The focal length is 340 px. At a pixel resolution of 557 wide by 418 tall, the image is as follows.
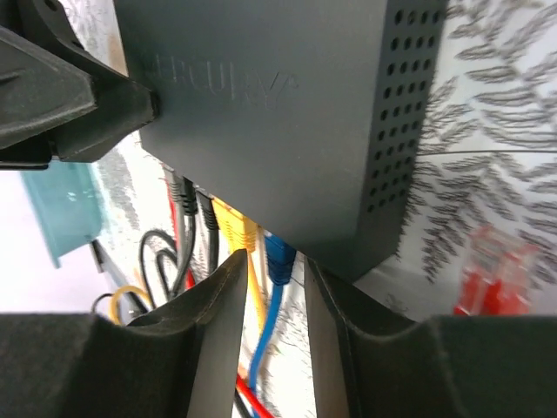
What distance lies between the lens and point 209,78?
0.409 ft

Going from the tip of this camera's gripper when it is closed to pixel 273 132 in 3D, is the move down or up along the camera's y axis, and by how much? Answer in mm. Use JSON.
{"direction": "up", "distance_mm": 44}

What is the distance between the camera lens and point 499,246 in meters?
0.09

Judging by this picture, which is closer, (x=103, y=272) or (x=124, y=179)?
(x=124, y=179)

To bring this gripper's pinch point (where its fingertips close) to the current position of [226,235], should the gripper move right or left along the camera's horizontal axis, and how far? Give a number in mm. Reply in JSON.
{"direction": "left", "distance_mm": 25}

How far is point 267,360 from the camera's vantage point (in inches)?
8.94

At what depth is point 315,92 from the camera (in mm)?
89

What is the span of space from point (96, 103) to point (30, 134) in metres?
0.04

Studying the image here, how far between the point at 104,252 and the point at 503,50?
0.71m

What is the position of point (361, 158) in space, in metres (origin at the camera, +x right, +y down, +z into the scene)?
(0.021, -0.013, 0.085)

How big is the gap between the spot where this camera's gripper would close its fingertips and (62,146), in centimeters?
13.8

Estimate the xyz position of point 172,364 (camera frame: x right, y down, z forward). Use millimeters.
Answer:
(-16, 22, 50)

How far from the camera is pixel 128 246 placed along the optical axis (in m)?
0.46

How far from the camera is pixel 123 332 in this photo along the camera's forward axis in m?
0.04

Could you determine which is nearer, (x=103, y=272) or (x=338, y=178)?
(x=338, y=178)

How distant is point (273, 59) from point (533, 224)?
0.260 ft

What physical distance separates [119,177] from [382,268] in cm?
33.1

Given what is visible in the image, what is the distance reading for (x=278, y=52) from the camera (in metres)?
0.09

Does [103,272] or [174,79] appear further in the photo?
[103,272]

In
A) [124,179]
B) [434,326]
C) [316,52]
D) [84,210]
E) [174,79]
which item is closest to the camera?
[434,326]

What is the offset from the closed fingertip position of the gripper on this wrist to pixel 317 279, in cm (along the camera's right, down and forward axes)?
(1.3, 0.2, -4.2)

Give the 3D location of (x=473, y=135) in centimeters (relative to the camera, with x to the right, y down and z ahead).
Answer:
(4.9, -1.9, 8.4)

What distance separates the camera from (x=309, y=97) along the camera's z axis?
3.59 inches

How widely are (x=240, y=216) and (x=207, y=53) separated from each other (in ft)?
0.23

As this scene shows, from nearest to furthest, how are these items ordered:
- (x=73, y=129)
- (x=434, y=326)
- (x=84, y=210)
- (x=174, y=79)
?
1. (x=434, y=326)
2. (x=174, y=79)
3. (x=73, y=129)
4. (x=84, y=210)

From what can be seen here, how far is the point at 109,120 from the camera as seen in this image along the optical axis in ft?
0.57
